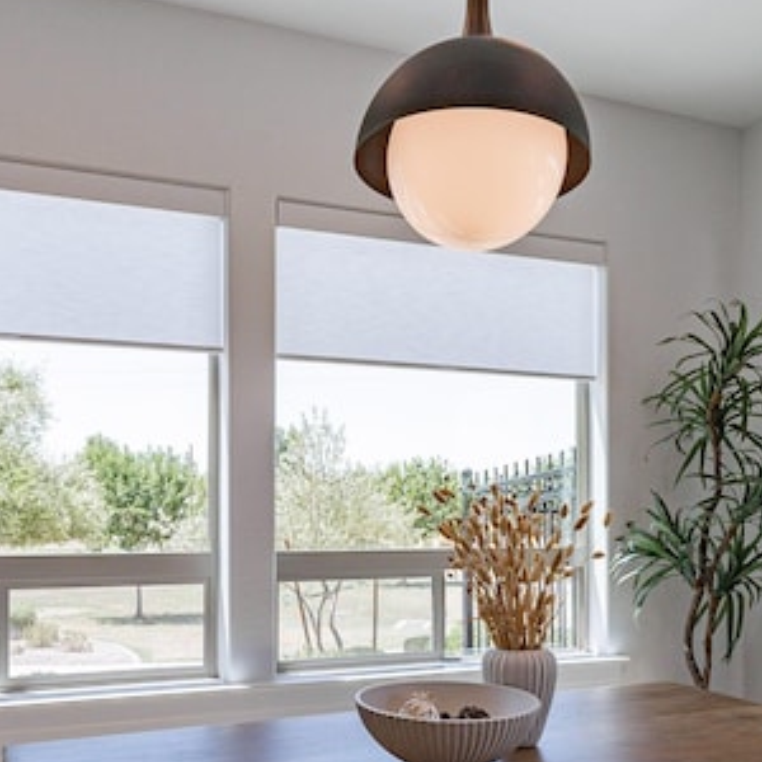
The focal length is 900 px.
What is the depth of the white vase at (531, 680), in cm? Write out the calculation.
Opposite edges: (522, 649), (522, 749)
Real size ≈ 20.1 cm
Size in pixels = 749 - 649 = 100 px
Depth = focal length × real size / size in pixels = 900 × 20.1 / 100 = 180.9 cm
